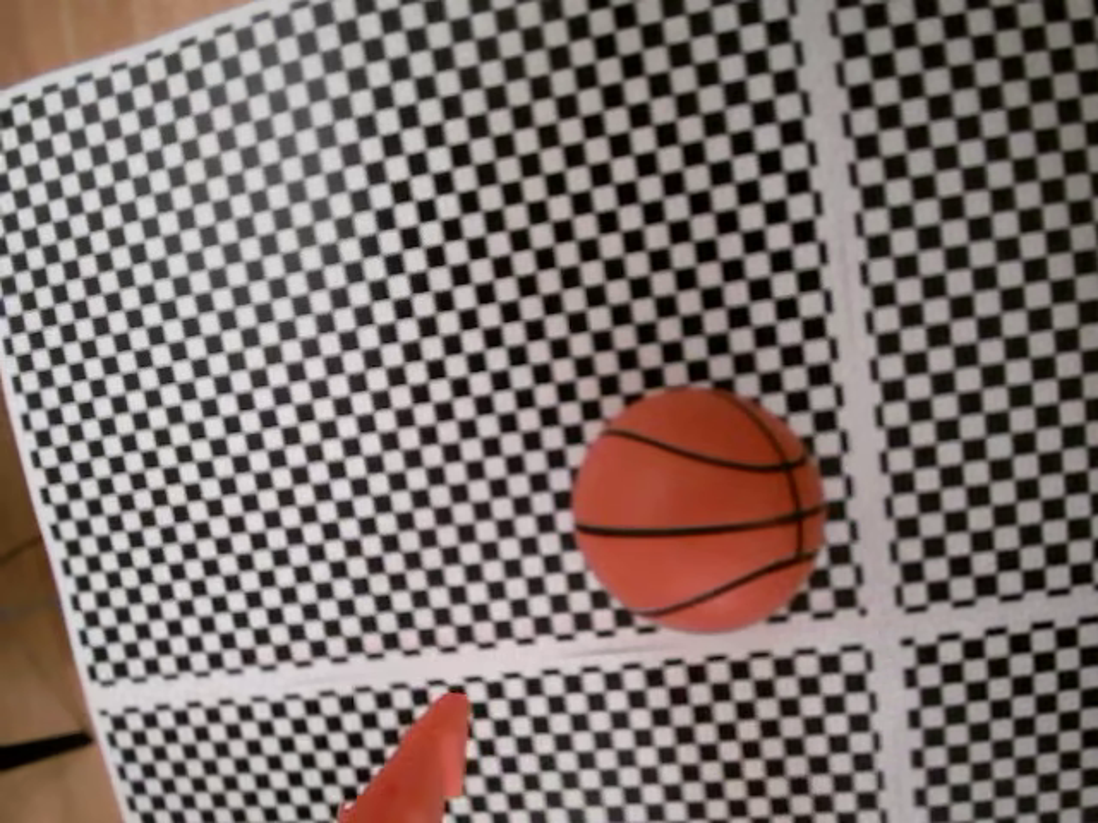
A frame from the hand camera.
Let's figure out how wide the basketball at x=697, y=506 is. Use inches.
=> 2.3
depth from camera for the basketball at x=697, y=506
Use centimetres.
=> 13.0
